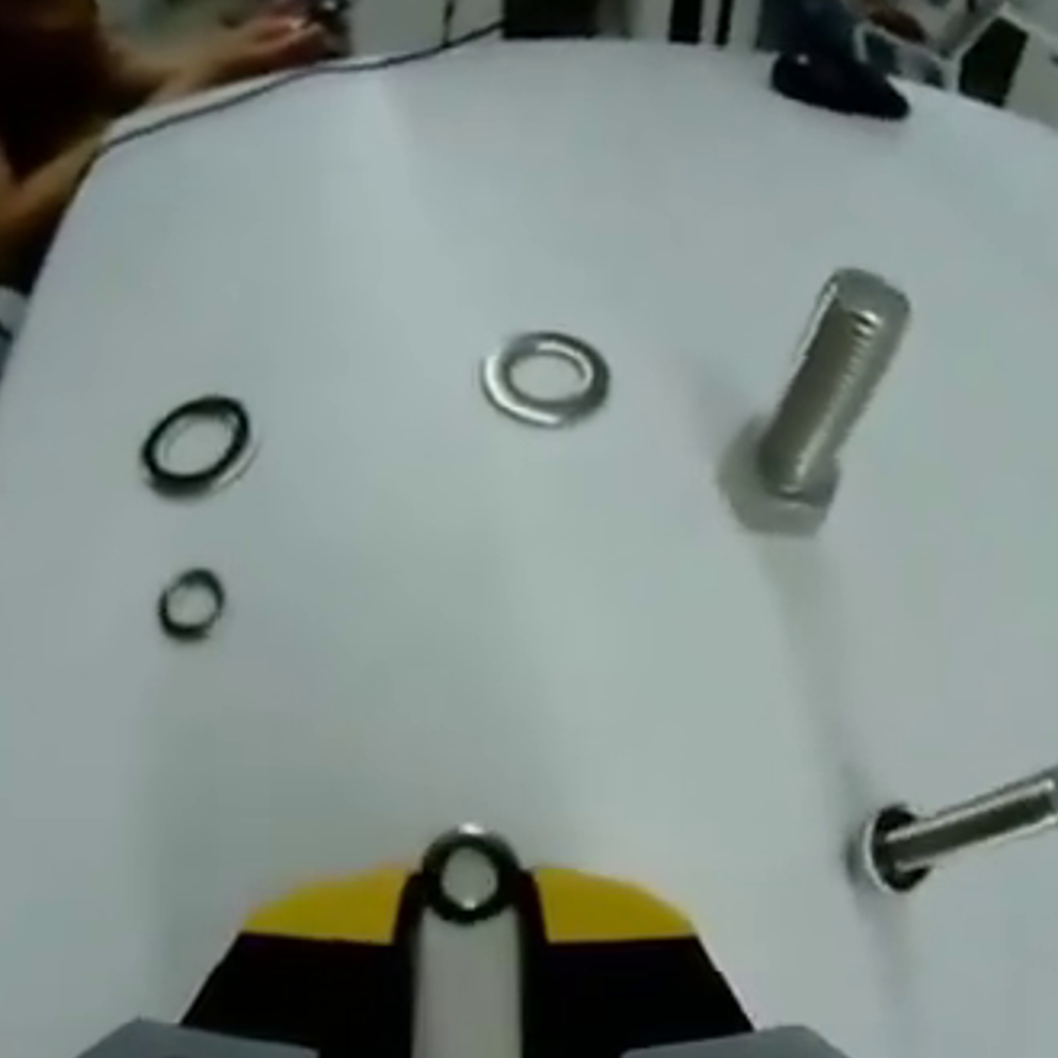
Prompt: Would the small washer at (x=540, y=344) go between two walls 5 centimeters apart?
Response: Yes

